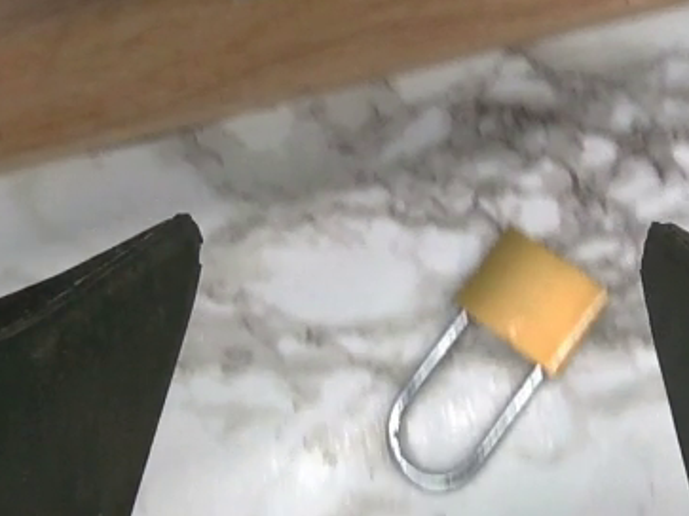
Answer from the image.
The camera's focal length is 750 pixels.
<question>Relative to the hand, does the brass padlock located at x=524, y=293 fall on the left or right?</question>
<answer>right</answer>
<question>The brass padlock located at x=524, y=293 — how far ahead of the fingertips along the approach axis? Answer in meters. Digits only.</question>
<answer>0.080</answer>
